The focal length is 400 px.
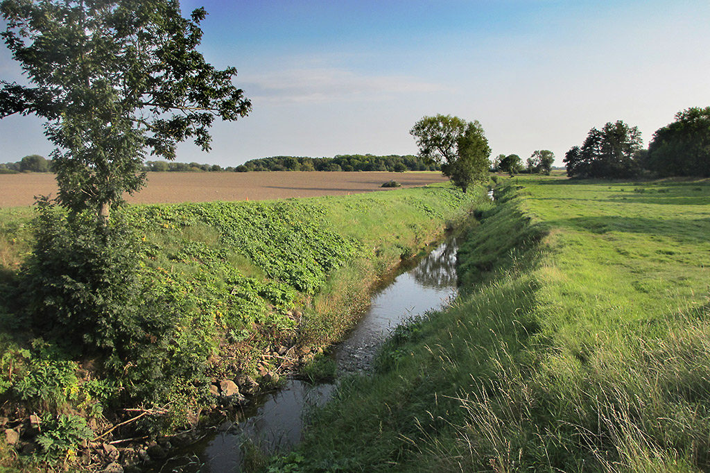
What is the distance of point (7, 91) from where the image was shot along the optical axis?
7.77 m

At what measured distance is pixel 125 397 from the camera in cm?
754

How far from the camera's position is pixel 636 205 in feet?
94.1

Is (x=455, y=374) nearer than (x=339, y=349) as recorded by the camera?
Yes

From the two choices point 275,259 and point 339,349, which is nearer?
point 339,349

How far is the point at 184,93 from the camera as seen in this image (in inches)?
359

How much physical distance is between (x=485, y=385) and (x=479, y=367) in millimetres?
418

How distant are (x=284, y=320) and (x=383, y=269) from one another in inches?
350

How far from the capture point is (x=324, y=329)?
1145 cm

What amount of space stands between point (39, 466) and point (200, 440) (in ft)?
7.92

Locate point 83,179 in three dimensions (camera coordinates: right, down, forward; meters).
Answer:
(-5.25, -1.09, 7.66)

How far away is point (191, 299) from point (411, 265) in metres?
13.8

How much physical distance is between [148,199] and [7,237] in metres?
16.7

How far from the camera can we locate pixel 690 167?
58.0m

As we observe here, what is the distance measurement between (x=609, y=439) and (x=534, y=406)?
0.85 meters

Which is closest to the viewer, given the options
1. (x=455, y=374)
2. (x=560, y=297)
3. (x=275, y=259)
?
(x=455, y=374)

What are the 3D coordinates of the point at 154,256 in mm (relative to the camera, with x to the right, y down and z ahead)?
(-5446, 536, 10742)

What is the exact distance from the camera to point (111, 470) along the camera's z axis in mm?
6434

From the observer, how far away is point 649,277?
9781mm

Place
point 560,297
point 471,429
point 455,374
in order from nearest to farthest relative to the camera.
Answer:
1. point 471,429
2. point 455,374
3. point 560,297

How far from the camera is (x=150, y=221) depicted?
1277cm

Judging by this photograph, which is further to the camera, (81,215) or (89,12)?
(81,215)

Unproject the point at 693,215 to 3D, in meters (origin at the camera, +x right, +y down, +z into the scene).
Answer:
(18.59, -1.16, 21.73)
